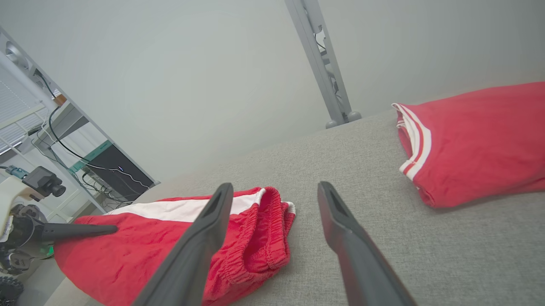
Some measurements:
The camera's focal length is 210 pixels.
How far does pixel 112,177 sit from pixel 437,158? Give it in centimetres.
202.9 centimeters.
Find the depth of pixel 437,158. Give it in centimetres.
18.2 centimeters.
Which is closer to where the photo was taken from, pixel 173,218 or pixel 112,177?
Pixel 173,218.
